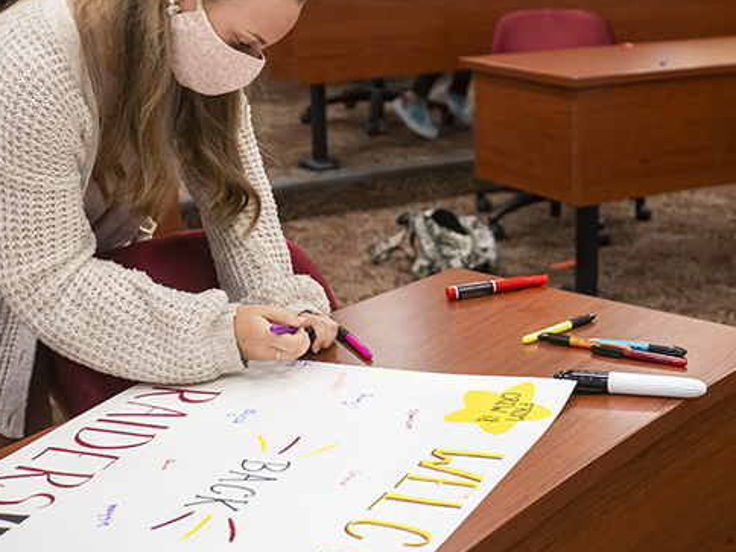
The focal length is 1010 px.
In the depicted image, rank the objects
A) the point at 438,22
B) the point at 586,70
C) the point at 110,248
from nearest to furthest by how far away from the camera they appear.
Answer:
1. the point at 110,248
2. the point at 586,70
3. the point at 438,22

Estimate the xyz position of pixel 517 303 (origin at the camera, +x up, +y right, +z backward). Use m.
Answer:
(-0.03, 0.18, -1.25)

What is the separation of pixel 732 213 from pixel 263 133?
316 centimetres

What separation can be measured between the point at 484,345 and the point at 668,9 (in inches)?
144

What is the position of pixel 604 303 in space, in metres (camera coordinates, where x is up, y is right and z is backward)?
(-0.03, 0.29, -1.23)

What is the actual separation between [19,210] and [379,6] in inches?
127

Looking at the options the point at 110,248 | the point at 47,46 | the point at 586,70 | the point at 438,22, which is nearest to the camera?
the point at 47,46

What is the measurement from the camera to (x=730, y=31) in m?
4.47

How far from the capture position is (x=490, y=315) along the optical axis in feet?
3.99

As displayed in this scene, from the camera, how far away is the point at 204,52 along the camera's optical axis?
1.07 meters

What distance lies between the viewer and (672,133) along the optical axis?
295 centimetres

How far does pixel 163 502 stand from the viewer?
2.73ft

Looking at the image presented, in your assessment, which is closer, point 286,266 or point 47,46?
point 47,46

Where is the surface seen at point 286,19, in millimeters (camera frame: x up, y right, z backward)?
(276, -87, -1075)

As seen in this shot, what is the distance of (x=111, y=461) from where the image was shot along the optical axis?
2.95 feet

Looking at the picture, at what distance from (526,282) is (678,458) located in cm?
36

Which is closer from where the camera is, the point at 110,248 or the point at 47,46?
the point at 47,46

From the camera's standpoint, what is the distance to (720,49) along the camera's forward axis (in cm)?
333

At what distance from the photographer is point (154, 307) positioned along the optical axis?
1.04 metres

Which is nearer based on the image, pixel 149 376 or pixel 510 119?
pixel 149 376

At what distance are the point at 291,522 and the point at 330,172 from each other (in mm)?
3483

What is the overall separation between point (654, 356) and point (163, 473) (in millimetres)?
510

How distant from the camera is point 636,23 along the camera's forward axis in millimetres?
4375
